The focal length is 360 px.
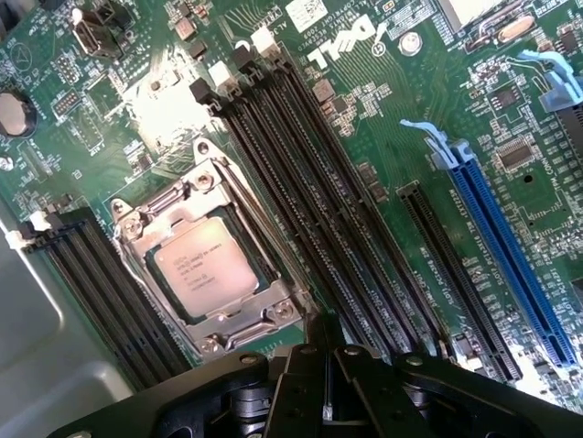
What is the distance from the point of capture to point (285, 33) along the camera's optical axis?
0.14 meters

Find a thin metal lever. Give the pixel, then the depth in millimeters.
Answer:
(258,217), 158 millimeters

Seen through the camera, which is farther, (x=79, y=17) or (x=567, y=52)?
(x=79, y=17)

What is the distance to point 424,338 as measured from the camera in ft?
0.51

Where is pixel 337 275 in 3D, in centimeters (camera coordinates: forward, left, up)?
(15.6, -2.0, -2.4)

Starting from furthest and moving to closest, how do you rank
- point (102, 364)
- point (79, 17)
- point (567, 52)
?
point (102, 364), point (79, 17), point (567, 52)

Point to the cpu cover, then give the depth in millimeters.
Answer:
(238,322), 169 millimeters

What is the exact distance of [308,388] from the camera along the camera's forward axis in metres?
0.09

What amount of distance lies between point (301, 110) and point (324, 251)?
5.9cm

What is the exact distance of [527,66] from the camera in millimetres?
126

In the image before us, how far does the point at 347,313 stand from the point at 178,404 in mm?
92

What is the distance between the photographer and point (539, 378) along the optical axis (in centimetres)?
14.9

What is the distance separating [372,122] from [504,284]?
0.09 metres

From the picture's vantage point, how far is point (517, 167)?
0.439 ft

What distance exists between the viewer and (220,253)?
0.16 meters

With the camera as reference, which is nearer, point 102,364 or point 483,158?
point 483,158

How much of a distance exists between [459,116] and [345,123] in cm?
4.3

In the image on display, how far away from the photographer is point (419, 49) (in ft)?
0.43

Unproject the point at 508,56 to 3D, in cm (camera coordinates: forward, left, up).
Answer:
(12.6, -7.6, 5.7)
